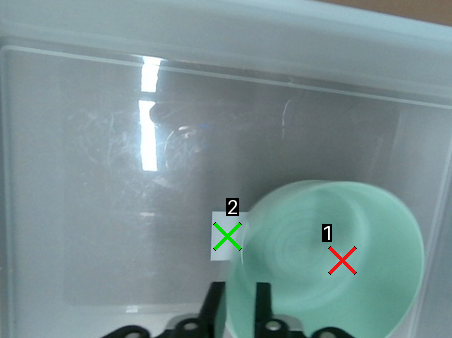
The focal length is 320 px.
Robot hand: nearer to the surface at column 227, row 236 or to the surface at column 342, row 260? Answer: The surface at column 227, row 236.
